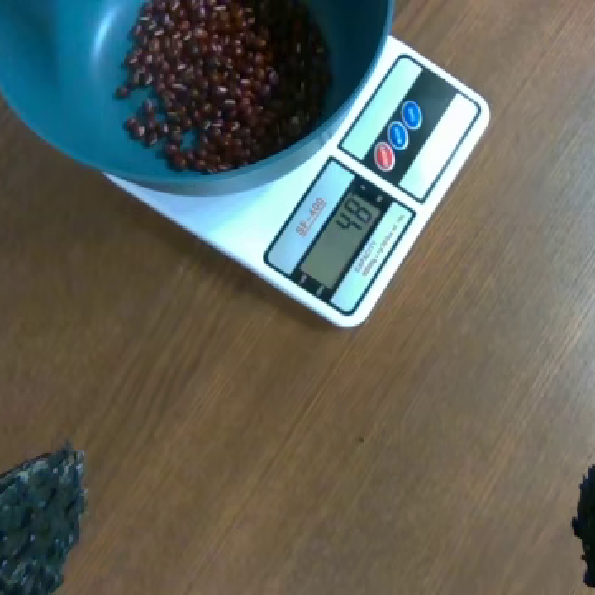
Prompt: For alignment with the teal bowl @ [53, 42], what lateral step should the arm take? Give it in inches. Roughly is fine. Leave out the unit. Positive means right.
Response: -5

Prompt: After a 16 inches push forward along its pointing axis, is the end effector still shy of the teal bowl?
Response: no

Prompt: What about the white scale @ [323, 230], within 19 inches of the jaw tips?
Response: yes

Prompt: which way in the cam pic up or down so the jaws face the teal bowl
Response: up

